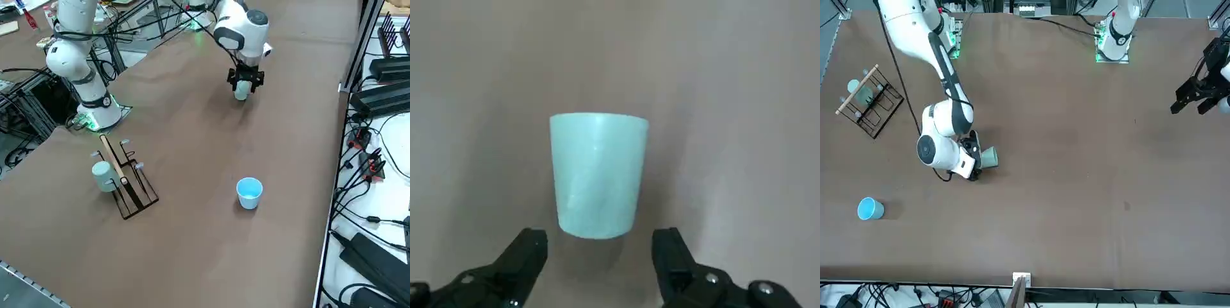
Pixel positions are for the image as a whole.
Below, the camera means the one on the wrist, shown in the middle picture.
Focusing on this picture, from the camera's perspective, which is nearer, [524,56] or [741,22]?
[741,22]

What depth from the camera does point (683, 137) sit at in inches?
8.66

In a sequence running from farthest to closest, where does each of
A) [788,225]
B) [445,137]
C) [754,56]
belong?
1. [445,137]
2. [754,56]
3. [788,225]

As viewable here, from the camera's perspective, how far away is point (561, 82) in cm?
24.5

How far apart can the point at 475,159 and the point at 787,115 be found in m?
0.292

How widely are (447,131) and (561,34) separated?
15.4 cm

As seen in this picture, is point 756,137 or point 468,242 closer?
point 756,137

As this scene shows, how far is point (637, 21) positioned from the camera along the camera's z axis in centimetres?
24.3

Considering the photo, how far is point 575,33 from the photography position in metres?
0.250

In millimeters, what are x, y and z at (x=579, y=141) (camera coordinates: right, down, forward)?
(-24, -10, 159)

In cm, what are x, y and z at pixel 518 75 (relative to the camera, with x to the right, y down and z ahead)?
(-10.1, -8.3, 25.3)

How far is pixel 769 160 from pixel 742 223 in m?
0.058

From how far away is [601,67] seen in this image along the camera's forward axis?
0.790 feet

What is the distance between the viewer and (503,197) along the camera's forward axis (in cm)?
23.6

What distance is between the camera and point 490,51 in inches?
10.31

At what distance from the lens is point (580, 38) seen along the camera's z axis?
249 mm

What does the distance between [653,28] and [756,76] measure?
10.6 cm
